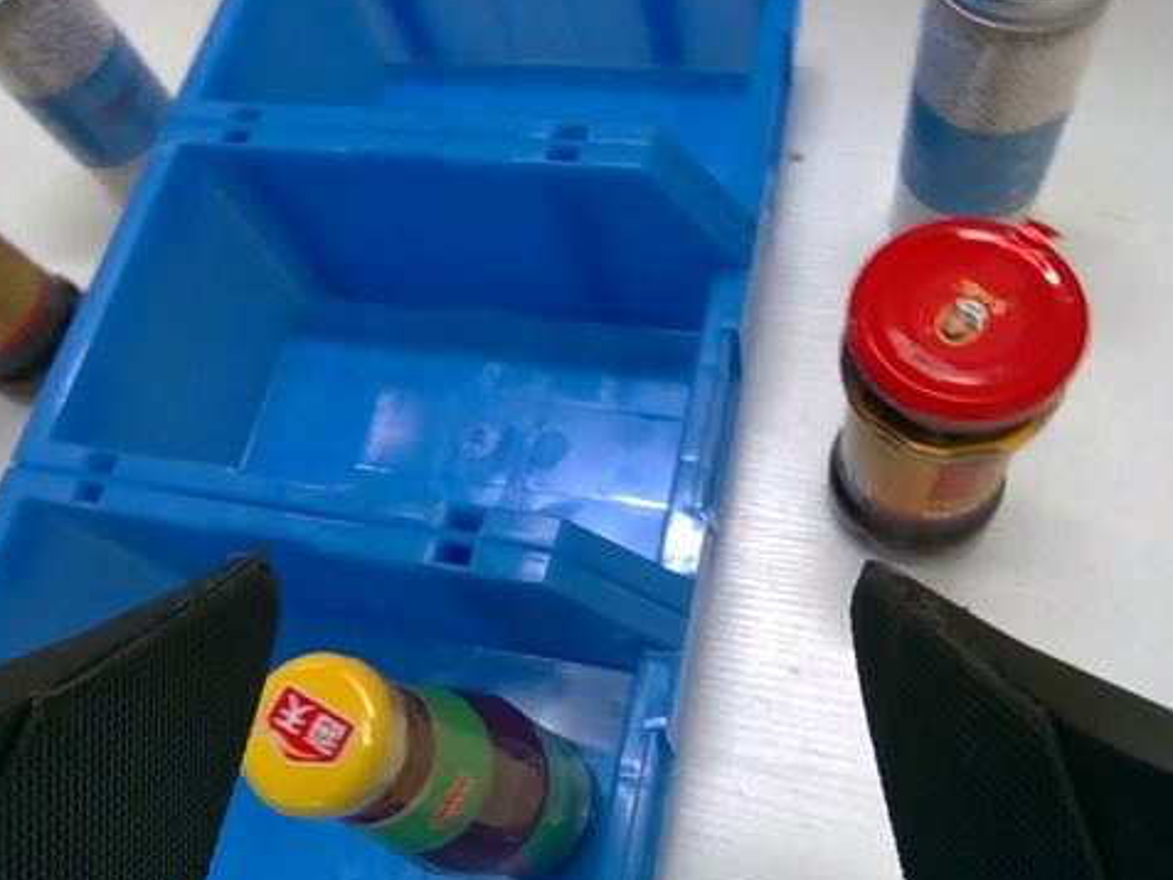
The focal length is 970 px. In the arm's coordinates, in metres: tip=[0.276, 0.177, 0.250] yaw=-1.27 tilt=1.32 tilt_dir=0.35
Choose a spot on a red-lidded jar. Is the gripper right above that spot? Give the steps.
Red-lidded jar: pixel (964, 336)
Going straight down, the gripper lands at: (703, 775)
Gap right in the image ≈ 0.088 m
Gap up in the image ≈ 0.099 m
Image right, in the arm's axes = (cos(yaw), sin(yaw)) = (cos(-1.27), sin(-1.27)) = (0.296, -0.955)
Image up, in the arm's axes = (-sin(yaw), cos(yaw)) = (0.955, 0.296)
Move = gap right × image right + gap up × image up = 0.088 × (0.296, -0.955) + 0.099 × (0.955, 0.296) = (0.121, -0.055) m
Target = tip + move = (0.276, 0.177) + (0.121, -0.055) = (0.397, 0.122) m
Length of the move = √(0.121² + (-0.055)²) = 0.133 m
Lined up (within 0.02 m)? 0.133 ≥ 0.02, so no
